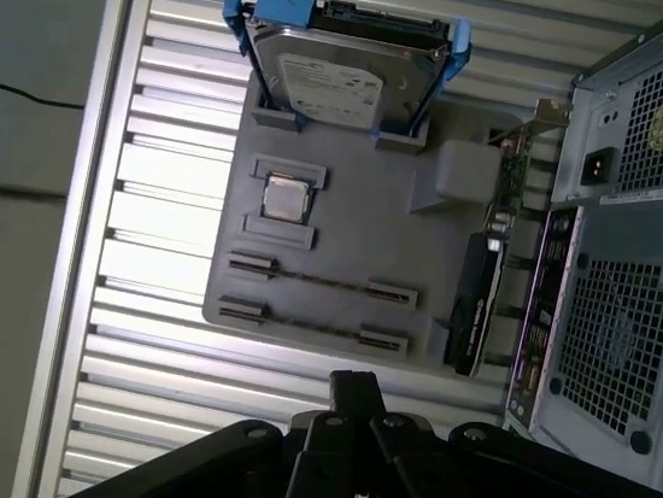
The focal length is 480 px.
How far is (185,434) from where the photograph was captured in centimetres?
38.0

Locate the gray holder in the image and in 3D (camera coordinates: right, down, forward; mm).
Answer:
(356,216), at (19, -25, 369)

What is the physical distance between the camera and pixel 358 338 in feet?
1.195

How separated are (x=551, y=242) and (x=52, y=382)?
405 mm

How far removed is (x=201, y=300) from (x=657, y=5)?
0.427 m

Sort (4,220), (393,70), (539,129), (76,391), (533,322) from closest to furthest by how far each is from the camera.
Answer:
(393,70) < (539,129) < (533,322) < (76,391) < (4,220)

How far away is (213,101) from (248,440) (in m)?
0.324

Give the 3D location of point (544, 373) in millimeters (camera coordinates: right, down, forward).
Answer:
(143, 84, 324)

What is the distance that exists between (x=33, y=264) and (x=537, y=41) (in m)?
1.224

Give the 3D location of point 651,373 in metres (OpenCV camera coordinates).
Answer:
(0.152, 0.059, 0.229)

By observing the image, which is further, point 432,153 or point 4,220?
point 4,220

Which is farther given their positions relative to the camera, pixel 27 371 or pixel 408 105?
pixel 27 371

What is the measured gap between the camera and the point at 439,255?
1.212ft

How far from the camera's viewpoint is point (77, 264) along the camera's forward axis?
1.248ft

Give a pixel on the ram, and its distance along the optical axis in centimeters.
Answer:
(327, 285), 36.8 centimeters

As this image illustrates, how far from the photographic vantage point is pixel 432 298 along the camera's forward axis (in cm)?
37.0

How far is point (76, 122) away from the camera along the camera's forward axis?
3.833 feet

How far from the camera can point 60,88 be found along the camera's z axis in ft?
3.837

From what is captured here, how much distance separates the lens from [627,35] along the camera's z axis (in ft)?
1.221
